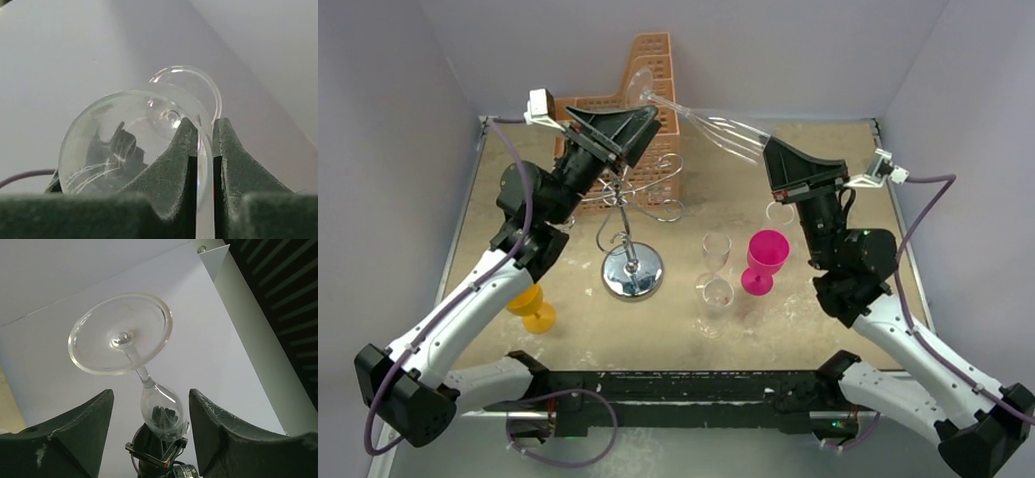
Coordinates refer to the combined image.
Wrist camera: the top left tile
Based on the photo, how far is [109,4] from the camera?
0.92 m

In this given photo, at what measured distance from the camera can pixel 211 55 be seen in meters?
0.96

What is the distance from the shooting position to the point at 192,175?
0.09 meters

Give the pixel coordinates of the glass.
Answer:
(118, 139)

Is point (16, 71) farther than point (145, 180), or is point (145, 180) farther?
point (16, 71)

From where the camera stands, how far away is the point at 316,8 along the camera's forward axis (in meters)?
0.69

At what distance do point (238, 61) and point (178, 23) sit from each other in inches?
7.16

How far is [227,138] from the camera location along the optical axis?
0.12 meters

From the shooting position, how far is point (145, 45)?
3.036 feet

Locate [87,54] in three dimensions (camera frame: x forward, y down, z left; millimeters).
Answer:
(894, -150, 159)

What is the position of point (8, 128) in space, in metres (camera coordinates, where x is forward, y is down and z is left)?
(0.838, 0.017, 0.303)

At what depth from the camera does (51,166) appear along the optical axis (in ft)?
2.77

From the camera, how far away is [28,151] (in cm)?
83.9

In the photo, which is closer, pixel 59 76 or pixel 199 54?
pixel 59 76

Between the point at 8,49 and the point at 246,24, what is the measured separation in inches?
20.66

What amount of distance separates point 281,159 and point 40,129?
0.56 meters

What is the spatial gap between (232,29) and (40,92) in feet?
1.51

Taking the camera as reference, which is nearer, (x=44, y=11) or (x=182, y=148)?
(x=182, y=148)
